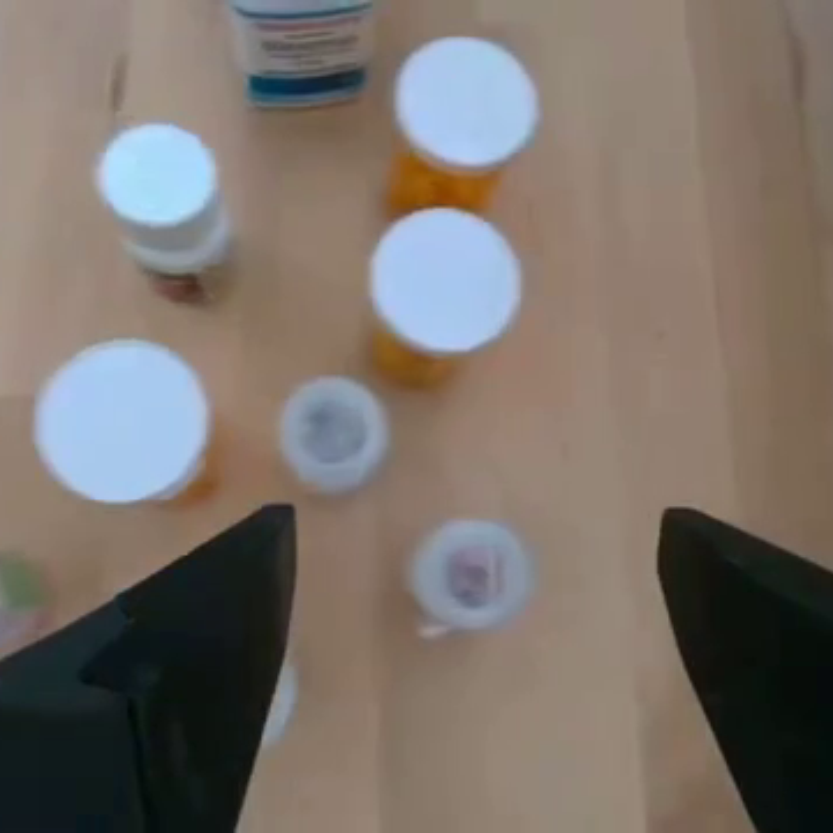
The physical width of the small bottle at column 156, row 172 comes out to 0.03 meters.
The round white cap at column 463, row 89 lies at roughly 0.23 meters from the camera.
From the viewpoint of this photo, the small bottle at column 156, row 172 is 0.21 meters away.
